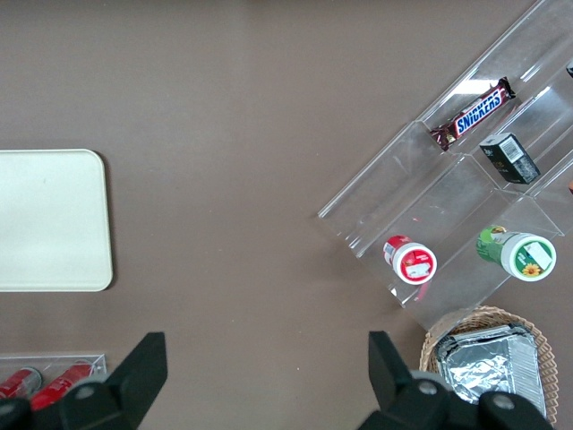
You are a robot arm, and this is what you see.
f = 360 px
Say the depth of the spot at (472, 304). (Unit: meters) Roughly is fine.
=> 0.57m
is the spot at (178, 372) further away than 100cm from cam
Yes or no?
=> no
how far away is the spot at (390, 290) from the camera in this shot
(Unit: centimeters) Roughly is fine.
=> 57cm
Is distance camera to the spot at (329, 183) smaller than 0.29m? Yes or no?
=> no
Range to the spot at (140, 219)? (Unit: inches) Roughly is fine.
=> 24in
